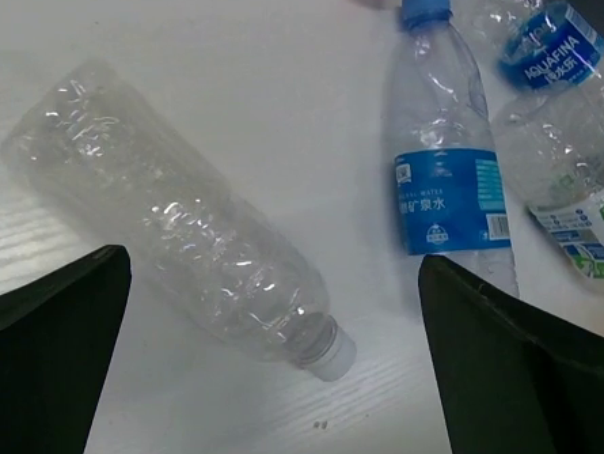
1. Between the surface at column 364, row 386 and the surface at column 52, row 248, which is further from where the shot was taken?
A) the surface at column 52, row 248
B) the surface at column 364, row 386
B
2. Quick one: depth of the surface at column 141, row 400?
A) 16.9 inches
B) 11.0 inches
B
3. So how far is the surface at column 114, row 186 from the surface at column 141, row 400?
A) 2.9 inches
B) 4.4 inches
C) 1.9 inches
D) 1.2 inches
B
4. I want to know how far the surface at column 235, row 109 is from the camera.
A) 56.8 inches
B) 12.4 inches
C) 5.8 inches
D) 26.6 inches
B
